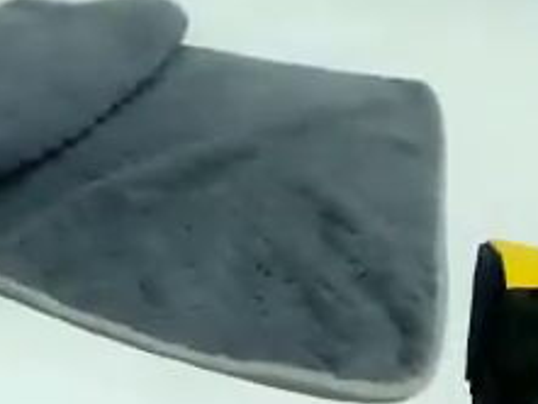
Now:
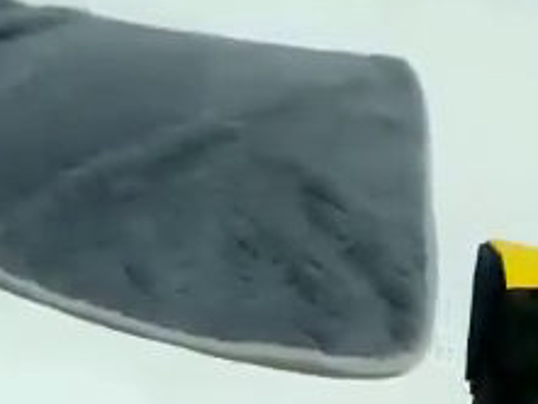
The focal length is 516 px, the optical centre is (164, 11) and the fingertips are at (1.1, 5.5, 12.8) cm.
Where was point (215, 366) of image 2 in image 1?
[222, 383]
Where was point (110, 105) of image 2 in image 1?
[127, 119]
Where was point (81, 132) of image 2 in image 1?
[99, 145]
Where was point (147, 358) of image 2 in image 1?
[154, 372]
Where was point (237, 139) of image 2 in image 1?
[255, 158]
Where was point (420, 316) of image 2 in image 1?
[429, 342]
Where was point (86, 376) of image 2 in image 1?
[94, 388]
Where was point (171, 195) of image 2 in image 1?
[187, 210]
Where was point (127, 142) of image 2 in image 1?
[147, 157]
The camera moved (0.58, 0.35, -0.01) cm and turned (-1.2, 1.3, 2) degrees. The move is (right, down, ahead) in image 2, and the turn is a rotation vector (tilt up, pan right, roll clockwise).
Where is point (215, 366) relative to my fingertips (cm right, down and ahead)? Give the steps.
Match in image 1: (222, 383)
Lens distortion: too large to triangulate
Depth by eye ≈ 17.8 cm
Right of the camera ≈ 2.1 cm
Down from the camera ≈ 14.9 cm
Offset = (right, down, depth) - fingertips = (2.1, 14.9, 17.8) - (1.1, 5.5, 12.8) = (1.0, 9.4, 5.0) cm
If I closed now, would that point be between the fingertips? no
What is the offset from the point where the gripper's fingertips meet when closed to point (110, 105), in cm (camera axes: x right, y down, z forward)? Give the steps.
Match in image 1: (127, 119)
Lens distortion: small
With the camera's turn undone = (127, 119) rotated by (1.2, -1.3, -2) degrees = (119, 109)
Parallax in x = 119 - 110 = 9 px, too small to triangulate
Depth by eye ≈ 38.0 cm
Right of the camera ≈ -4.0 cm
Down from the camera ≈ 7.1 cm
Offset = (right, down, depth) - fingertips = (-4.0, 7.1, 38.0) - (1.1, 5.5, 12.8) = (-5.1, 1.6, 25.2) cm
If I closed now, would that point be between the fingertips? no
